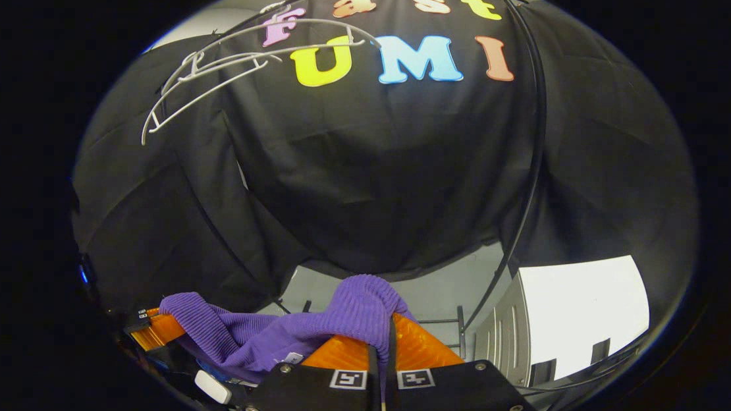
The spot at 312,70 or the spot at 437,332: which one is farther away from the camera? spot at 312,70
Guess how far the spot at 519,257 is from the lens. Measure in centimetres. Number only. 79.6
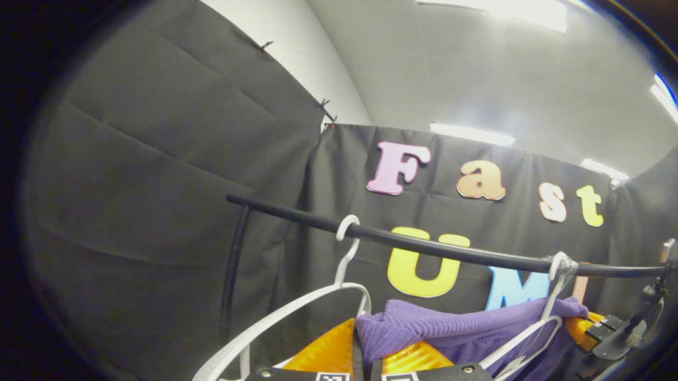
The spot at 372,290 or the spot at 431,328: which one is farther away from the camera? spot at 372,290
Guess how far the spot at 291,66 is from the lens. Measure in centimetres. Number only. 113.4
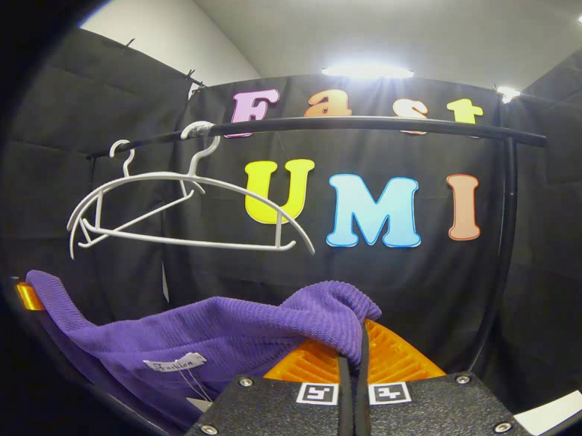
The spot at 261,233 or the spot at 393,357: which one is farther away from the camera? spot at 261,233
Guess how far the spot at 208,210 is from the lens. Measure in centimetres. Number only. 110.2
